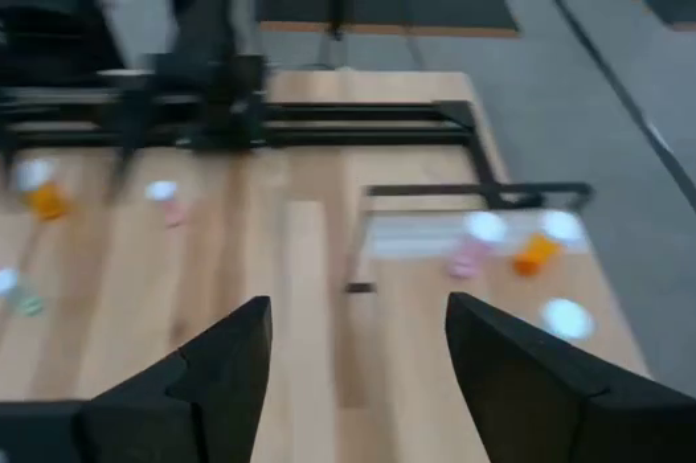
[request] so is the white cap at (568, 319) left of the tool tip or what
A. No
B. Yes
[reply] A.
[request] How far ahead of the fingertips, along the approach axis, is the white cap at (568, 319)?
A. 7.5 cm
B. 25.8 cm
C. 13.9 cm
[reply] C.
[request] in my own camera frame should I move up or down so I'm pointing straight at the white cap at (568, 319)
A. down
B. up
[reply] A.
